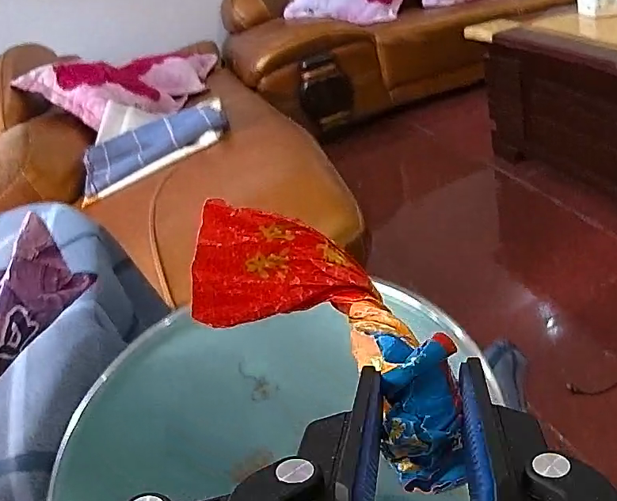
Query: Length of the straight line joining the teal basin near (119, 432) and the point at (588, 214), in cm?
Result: 123.5 centimeters.
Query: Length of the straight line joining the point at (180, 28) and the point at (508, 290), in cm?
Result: 216.8 centimeters.
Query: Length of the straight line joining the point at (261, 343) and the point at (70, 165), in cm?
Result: 114.4 centimeters.
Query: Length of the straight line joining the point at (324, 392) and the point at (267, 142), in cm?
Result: 80.7 centimeters.
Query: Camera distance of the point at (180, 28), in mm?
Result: 2363 millimeters.
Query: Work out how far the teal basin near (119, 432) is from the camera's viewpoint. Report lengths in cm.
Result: 24.9 centimeters.
